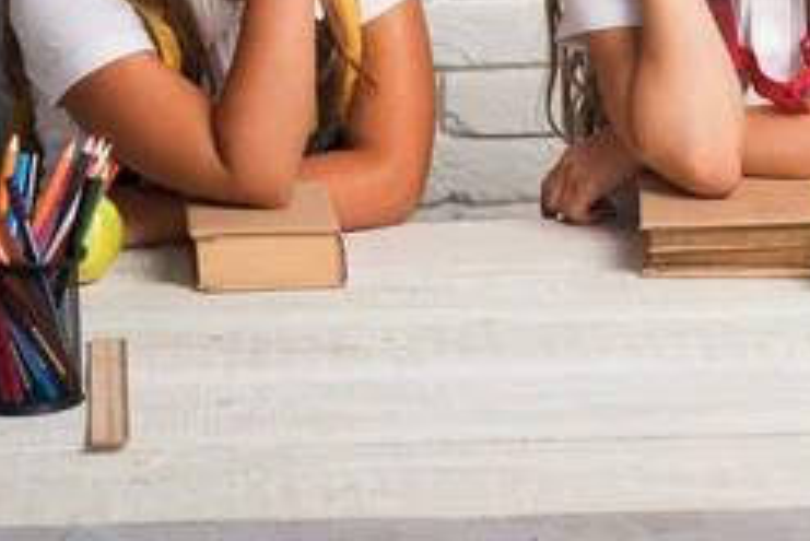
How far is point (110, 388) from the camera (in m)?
3.411
